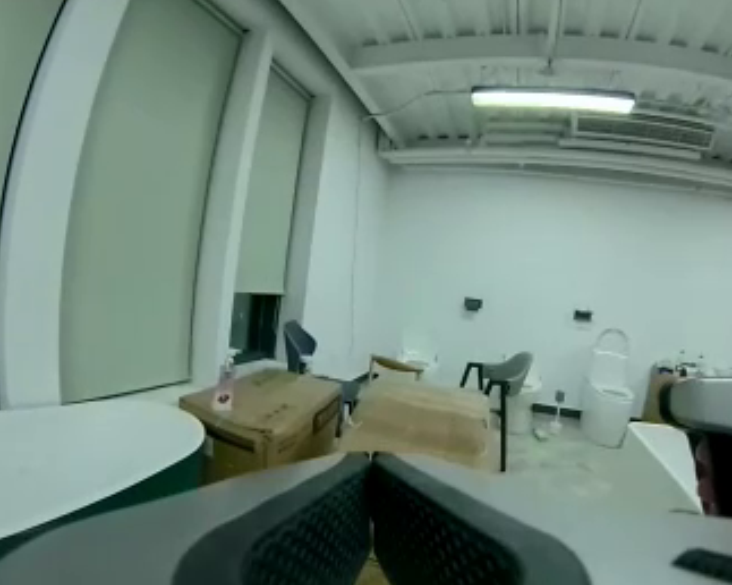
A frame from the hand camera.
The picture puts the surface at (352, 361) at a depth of 11.7 feet.
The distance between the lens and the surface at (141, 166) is 4.7 feet.
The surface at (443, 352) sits 12.2 feet from the camera.
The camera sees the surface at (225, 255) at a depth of 5.9 feet.
